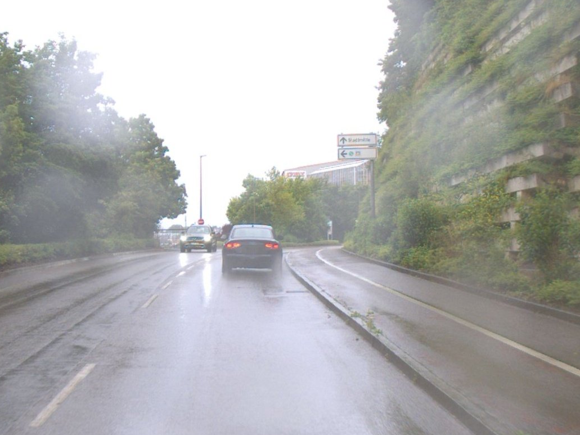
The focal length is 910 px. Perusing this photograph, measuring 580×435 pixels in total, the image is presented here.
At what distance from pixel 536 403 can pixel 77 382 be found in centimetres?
414

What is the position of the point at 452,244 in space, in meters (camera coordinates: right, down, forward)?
(3.74, 0.60, 21.26)

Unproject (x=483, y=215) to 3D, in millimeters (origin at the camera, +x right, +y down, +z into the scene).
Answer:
(4260, -39, 20257)

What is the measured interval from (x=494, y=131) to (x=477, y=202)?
153 centimetres

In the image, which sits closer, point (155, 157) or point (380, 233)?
point (380, 233)

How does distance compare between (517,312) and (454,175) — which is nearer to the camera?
(517,312)

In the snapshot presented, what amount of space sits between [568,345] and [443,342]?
136 cm

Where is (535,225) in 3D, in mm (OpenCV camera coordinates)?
(3797, 115, 14272)

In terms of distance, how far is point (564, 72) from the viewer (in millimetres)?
18803

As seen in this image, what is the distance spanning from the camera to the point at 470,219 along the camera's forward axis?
2163 cm

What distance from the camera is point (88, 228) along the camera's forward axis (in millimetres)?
41475

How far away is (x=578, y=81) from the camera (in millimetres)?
17986

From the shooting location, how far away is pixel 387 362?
10013 millimetres

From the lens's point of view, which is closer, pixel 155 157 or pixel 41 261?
pixel 41 261

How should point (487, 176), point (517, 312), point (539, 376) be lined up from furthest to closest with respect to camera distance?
point (487, 176)
point (517, 312)
point (539, 376)

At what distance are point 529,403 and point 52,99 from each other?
31.0m

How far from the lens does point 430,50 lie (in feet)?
129

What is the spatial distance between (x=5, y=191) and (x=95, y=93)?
362 inches

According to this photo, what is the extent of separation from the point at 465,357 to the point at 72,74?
1269 inches

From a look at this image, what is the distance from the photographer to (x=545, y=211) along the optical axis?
14.5 m

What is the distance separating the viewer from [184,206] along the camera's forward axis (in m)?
65.0

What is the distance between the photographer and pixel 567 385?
7966 millimetres

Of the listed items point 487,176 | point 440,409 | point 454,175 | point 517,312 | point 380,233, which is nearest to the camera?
point 440,409
